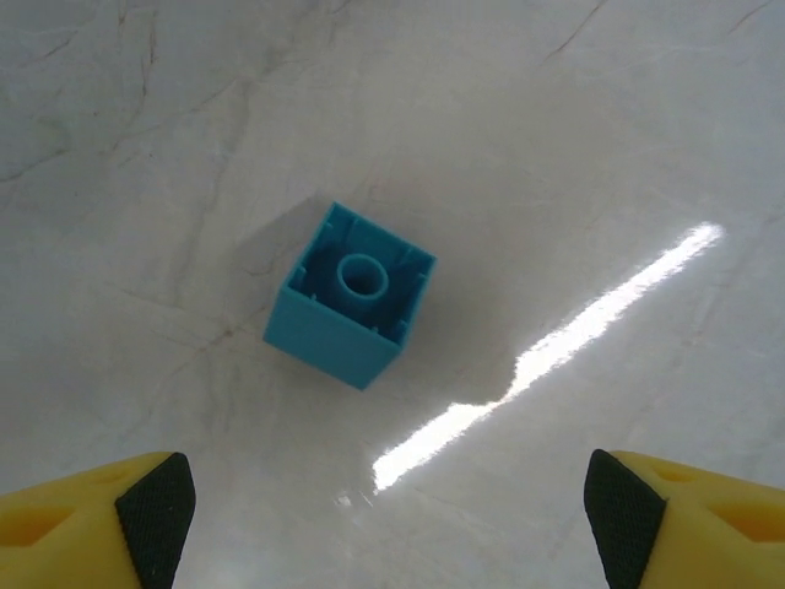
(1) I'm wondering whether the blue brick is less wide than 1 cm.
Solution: no
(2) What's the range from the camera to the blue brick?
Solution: 11.8 cm
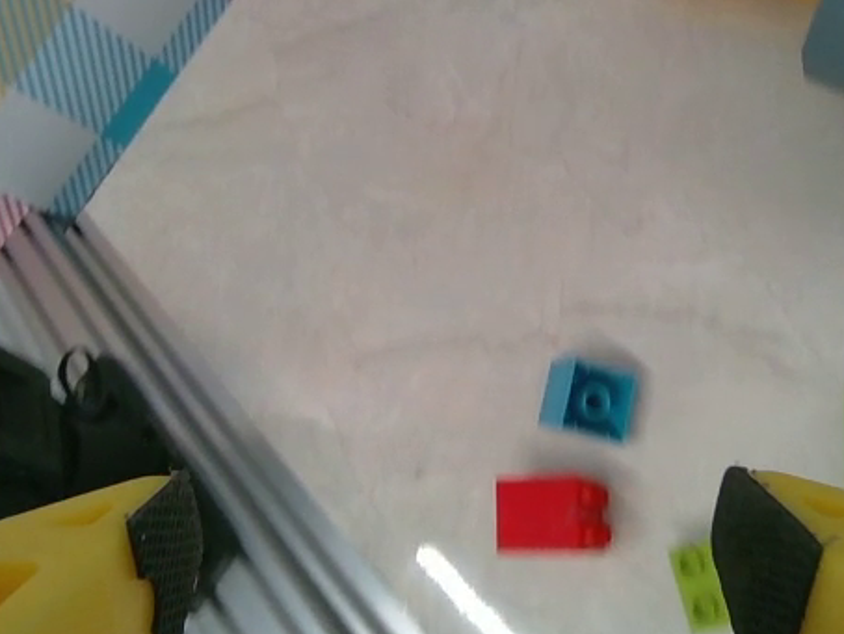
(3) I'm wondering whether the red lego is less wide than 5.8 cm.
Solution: yes
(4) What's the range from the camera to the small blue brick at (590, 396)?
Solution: 33.4 cm
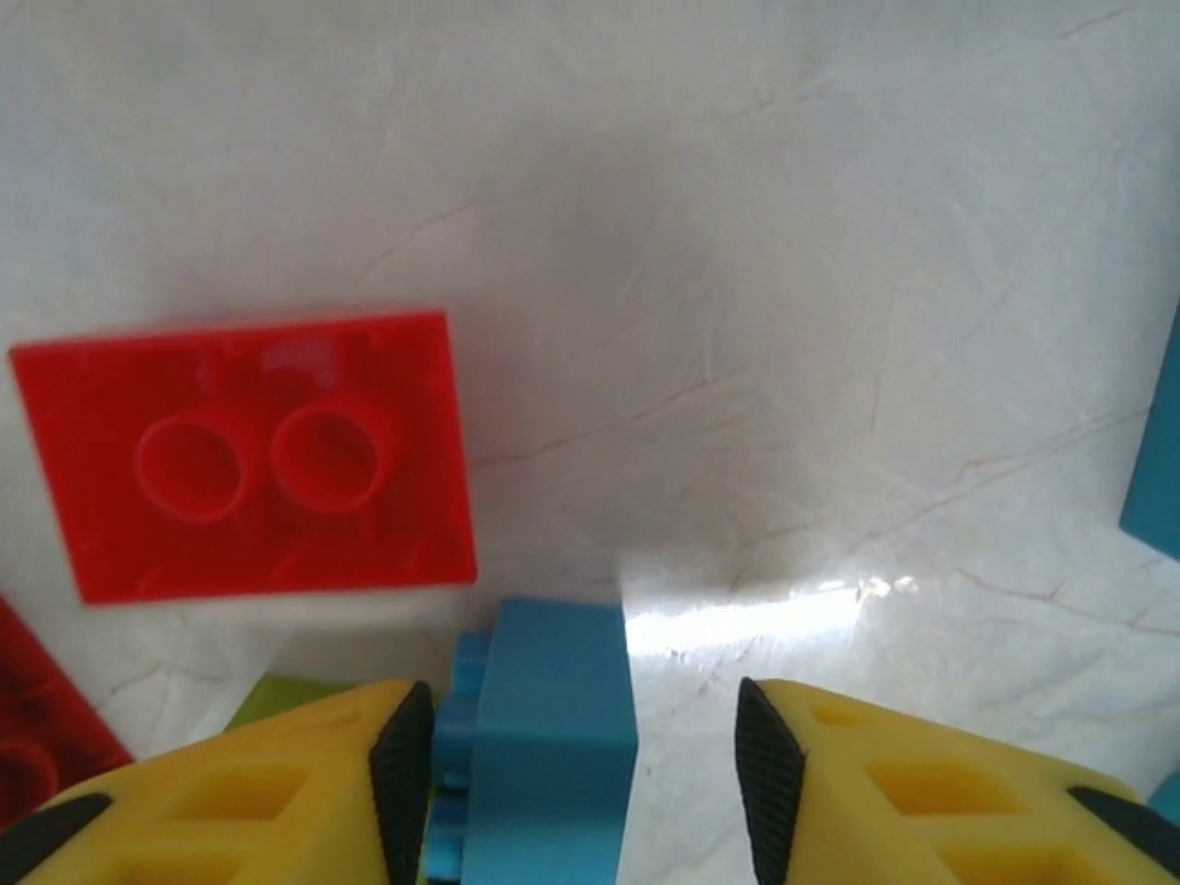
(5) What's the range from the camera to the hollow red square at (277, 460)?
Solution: 8.1 cm
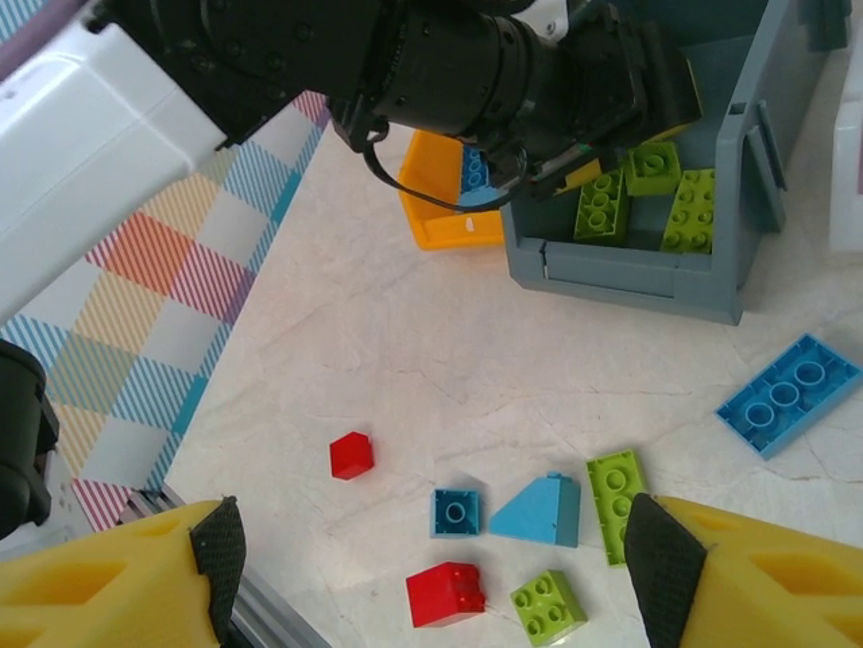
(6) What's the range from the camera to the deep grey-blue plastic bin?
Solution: 25.8 cm
